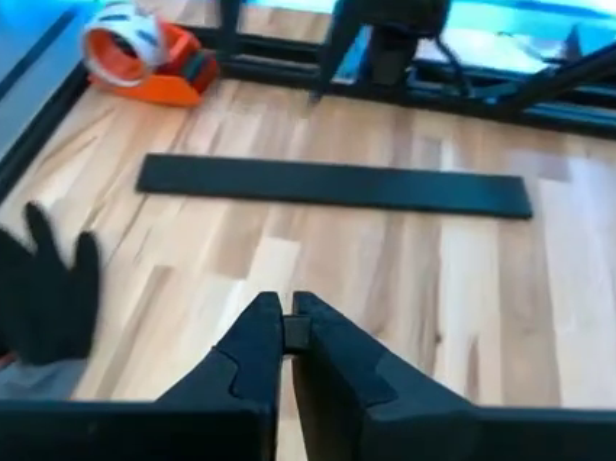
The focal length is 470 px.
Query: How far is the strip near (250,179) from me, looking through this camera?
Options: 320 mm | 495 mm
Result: 495 mm
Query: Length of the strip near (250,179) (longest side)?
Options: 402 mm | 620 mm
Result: 402 mm
